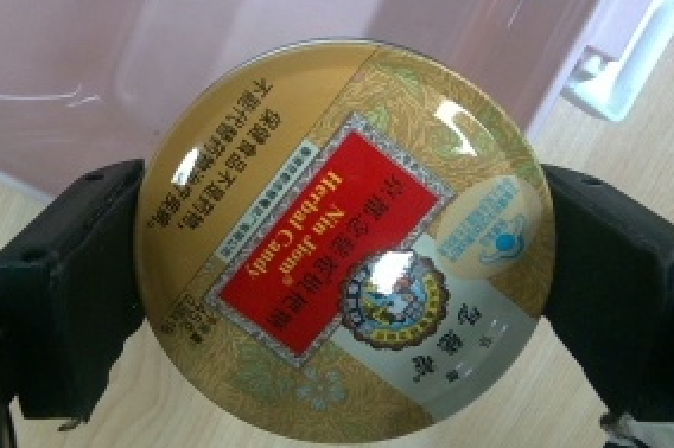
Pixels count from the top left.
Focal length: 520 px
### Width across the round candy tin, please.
0.066 m

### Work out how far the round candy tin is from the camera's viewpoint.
0.081 m

